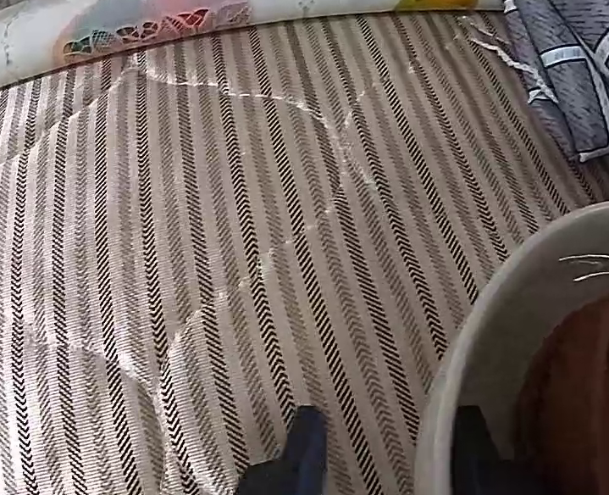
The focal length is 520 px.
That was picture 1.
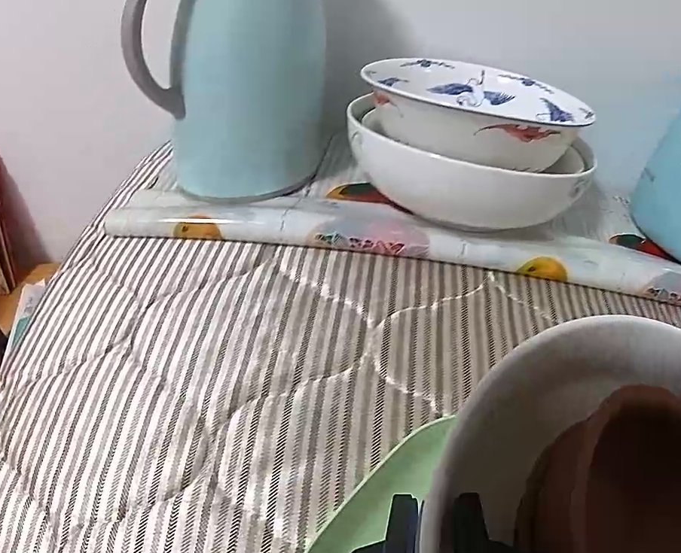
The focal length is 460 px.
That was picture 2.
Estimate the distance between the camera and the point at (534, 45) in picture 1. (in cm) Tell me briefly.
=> Approximately 18.4cm.
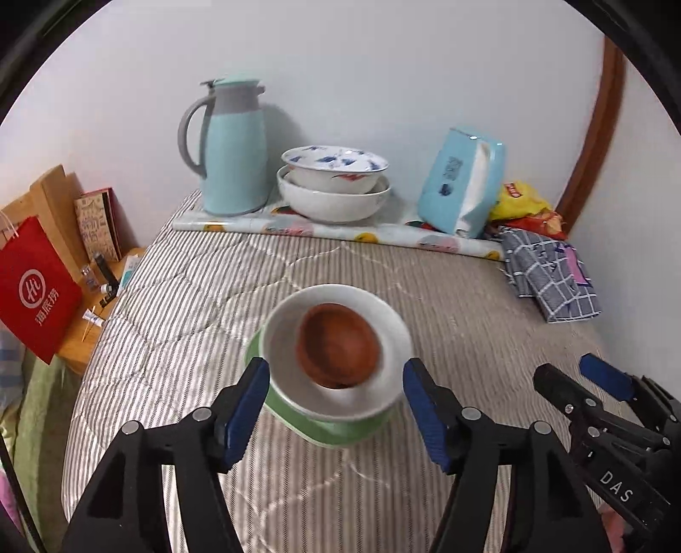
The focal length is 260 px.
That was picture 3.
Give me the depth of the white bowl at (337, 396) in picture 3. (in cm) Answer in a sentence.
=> The camera is 20.0cm from the white bowl at (337, 396) in picture 3.
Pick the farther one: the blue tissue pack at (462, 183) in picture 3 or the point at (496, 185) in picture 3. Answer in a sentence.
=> The blue tissue pack at (462, 183) in picture 3 is the more distant one.
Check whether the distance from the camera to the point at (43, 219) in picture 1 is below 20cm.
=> yes
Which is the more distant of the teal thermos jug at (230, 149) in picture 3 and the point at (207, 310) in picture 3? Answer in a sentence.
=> The teal thermos jug at (230, 149) in picture 3 is further.
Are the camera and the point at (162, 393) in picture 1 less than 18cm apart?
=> yes
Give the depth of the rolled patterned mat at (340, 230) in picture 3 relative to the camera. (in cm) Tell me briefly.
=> 39.7cm.
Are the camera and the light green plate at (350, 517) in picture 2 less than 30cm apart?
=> yes
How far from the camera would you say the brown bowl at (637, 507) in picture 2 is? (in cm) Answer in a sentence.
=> Its depth is about 9.5cm.
